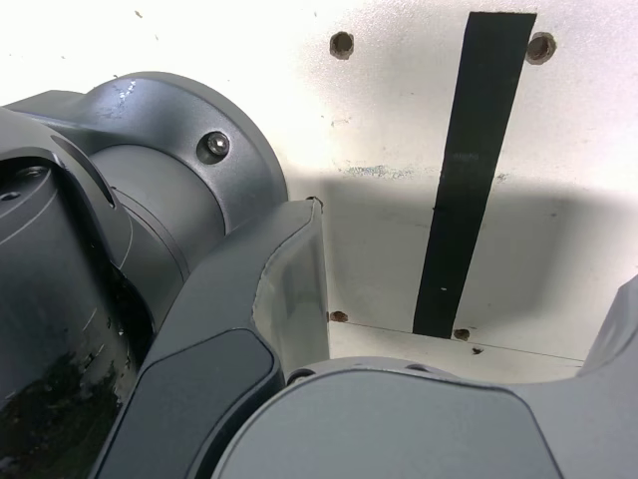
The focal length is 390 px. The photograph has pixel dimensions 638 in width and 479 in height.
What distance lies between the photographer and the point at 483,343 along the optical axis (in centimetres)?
20.3

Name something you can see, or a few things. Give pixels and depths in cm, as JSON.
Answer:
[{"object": "black strip", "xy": [475, 170], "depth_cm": 15.1}]

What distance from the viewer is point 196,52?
0.484 ft

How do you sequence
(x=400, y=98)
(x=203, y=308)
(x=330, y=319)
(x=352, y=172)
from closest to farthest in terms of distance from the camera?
(x=203, y=308) < (x=400, y=98) < (x=352, y=172) < (x=330, y=319)

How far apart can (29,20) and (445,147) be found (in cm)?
17.2

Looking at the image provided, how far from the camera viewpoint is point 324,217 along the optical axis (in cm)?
17.8

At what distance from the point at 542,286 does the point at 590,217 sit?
39 millimetres

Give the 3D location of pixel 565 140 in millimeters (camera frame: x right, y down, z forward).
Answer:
(89, -36, 138)

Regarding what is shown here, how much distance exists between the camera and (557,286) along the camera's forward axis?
0.173 m

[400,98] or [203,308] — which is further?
[400,98]

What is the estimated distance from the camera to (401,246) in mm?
179

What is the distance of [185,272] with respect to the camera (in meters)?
0.135

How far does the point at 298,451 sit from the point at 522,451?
0.029m

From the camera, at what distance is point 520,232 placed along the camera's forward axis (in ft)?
0.531

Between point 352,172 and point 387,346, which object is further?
point 387,346

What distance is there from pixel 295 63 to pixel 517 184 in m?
0.097

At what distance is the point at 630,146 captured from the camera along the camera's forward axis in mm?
135

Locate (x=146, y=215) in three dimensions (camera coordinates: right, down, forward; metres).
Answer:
(-0.055, -0.008, 0.126)
